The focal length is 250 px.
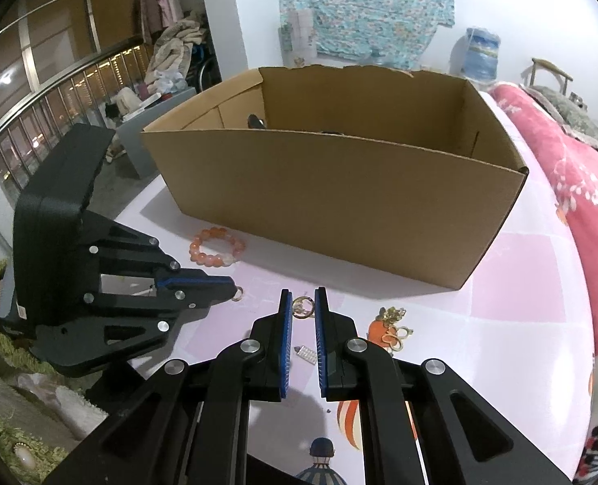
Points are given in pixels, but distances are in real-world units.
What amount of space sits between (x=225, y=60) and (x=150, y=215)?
1.788m

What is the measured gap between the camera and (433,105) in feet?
0.798

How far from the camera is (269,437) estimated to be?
12.7cm

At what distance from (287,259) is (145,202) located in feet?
0.818

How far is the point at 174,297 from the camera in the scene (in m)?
0.145

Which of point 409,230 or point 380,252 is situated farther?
point 380,252

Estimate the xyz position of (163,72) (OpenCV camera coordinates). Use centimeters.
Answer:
(-102.1, -125.8, 134.7)

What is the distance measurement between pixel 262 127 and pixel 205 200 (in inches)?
7.40

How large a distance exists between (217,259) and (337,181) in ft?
0.459

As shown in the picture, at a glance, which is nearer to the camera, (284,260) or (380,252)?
(380,252)

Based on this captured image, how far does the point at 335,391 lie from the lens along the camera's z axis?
0.228ft

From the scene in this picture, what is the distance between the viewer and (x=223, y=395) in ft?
0.189

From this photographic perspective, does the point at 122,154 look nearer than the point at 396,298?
No

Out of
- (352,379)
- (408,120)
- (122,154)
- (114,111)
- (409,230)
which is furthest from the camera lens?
(122,154)

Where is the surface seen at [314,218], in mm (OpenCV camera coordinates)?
(11, -17, 175)

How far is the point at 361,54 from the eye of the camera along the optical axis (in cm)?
153.9

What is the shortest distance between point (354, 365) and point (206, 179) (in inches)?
7.07

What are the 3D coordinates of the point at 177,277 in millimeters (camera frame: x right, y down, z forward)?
(-86, 25, 162)

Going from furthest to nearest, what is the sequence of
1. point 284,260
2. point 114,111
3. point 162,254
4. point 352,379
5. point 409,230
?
point 114,111 → point 284,260 → point 162,254 → point 409,230 → point 352,379

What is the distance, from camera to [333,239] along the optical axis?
0.186 m

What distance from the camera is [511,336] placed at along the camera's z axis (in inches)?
5.17

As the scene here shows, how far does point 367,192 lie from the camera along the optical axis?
13.6 centimetres

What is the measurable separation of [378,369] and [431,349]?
0.110 m
